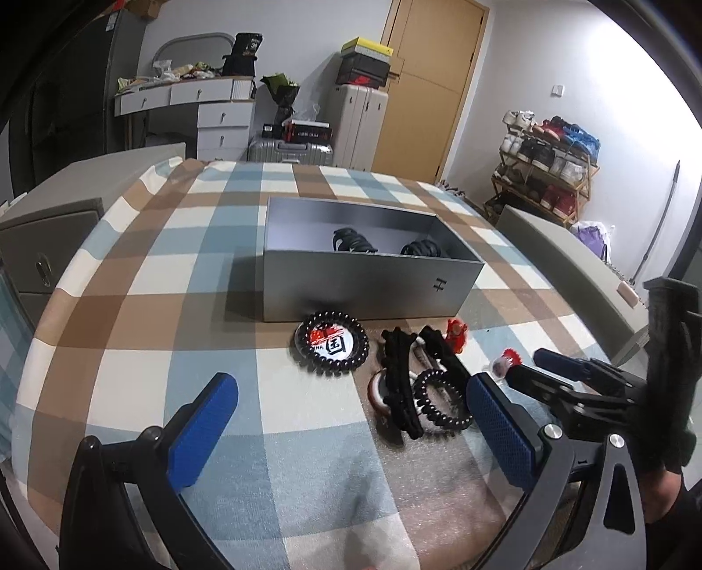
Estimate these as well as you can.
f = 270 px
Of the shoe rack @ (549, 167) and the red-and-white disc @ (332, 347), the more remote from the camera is the shoe rack.
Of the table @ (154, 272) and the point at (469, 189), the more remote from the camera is the point at (469, 189).
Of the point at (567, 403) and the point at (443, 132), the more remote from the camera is the point at (443, 132).
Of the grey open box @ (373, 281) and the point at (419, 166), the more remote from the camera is the point at (419, 166).
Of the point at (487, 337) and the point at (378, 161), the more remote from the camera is the point at (378, 161).
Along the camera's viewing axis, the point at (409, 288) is 212mm out.
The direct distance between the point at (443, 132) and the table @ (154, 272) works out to 2611mm.
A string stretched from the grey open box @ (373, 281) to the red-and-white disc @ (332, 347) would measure 56mm.
